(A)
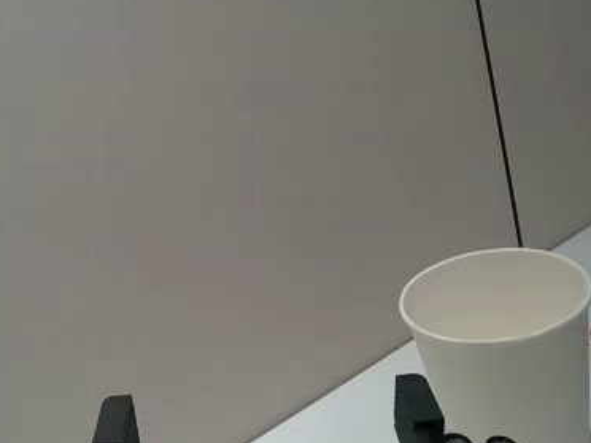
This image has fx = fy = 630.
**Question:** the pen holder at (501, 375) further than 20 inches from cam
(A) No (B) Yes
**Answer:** A

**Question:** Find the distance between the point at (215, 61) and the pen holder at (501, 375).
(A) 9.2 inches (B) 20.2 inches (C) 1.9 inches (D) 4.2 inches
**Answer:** A

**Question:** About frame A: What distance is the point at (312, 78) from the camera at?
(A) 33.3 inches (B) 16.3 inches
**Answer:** B

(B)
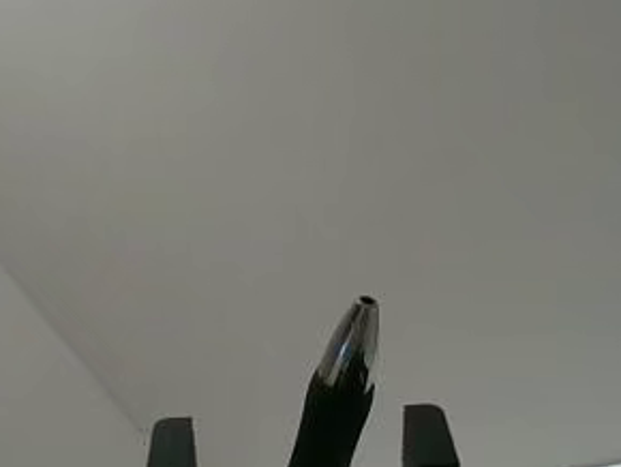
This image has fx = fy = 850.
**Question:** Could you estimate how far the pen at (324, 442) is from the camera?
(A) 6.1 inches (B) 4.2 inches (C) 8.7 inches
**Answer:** A

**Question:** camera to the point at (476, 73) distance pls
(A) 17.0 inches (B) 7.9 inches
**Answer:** A

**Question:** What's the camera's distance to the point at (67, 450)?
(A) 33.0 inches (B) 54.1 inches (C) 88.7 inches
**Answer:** A

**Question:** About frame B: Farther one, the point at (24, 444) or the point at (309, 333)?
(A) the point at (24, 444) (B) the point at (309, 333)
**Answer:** A

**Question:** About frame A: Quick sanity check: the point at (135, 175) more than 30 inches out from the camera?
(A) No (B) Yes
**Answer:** A

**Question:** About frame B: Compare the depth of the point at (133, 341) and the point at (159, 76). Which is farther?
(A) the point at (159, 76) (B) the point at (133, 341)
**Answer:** B

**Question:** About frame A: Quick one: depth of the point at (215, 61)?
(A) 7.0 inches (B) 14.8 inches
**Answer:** B

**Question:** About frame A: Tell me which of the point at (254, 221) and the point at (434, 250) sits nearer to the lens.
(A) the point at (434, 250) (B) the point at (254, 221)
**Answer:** B

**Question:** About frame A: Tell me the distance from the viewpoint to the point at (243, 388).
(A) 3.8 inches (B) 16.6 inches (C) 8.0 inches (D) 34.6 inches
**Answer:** B

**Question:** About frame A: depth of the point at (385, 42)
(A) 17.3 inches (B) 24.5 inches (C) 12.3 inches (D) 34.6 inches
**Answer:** A

